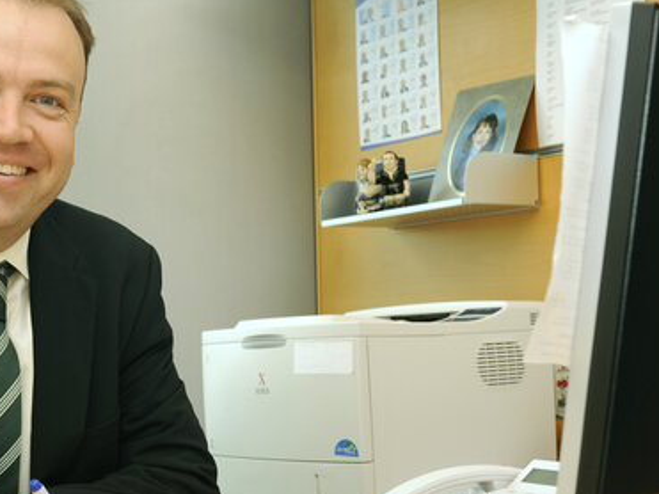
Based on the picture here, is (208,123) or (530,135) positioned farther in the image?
(208,123)

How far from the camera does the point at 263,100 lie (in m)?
3.03

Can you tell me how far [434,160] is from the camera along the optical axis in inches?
105

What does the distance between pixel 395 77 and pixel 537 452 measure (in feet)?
3.54

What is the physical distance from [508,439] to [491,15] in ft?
3.26

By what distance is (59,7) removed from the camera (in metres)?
1.65

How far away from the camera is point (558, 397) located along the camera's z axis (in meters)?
2.12

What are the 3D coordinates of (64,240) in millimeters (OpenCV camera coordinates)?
(-380, -10, 1688)

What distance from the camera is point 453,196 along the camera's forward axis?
248cm

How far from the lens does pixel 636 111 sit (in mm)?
848

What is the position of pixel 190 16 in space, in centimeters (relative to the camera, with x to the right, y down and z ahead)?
(-34, -56, 294)

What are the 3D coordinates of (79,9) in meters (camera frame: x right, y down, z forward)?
(-0.36, -0.34, 1.72)

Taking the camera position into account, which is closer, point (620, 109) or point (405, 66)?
point (620, 109)

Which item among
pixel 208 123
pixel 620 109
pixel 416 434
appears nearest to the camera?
pixel 620 109

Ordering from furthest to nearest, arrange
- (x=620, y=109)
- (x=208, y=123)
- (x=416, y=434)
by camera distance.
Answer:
(x=208, y=123), (x=416, y=434), (x=620, y=109)

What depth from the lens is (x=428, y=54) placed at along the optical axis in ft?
8.89

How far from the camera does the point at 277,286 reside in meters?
3.01

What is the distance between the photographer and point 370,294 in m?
2.85

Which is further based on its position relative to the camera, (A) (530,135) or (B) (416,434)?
(A) (530,135)

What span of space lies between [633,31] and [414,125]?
189cm

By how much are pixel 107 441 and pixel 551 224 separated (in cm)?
115

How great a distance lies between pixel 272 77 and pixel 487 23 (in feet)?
2.20

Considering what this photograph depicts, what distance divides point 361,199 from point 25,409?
4.13ft
